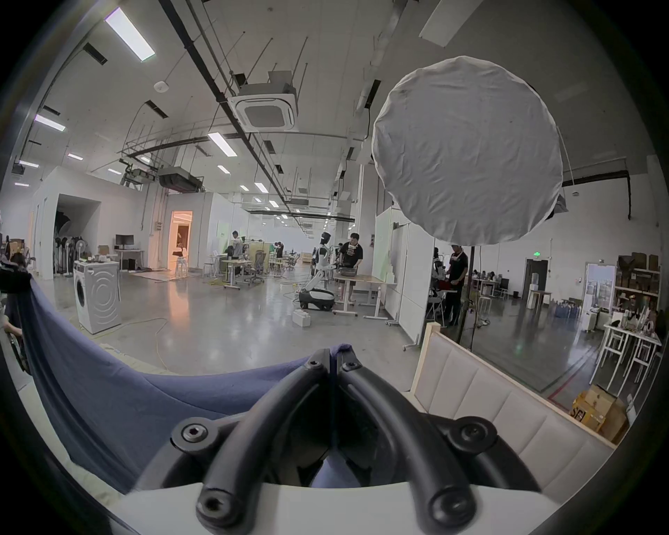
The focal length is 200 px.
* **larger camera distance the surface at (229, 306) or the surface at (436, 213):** the surface at (229, 306)
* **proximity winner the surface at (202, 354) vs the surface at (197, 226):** the surface at (202, 354)
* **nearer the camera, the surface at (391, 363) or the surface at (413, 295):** the surface at (391, 363)
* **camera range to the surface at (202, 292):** 4.03 metres
